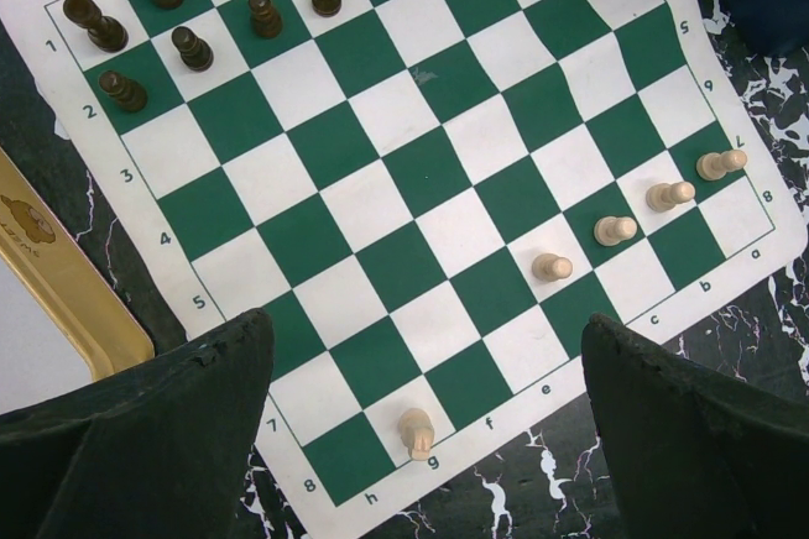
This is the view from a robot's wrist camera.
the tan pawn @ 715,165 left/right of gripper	Right.
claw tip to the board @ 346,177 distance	153 mm.
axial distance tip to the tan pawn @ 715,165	149 mm.
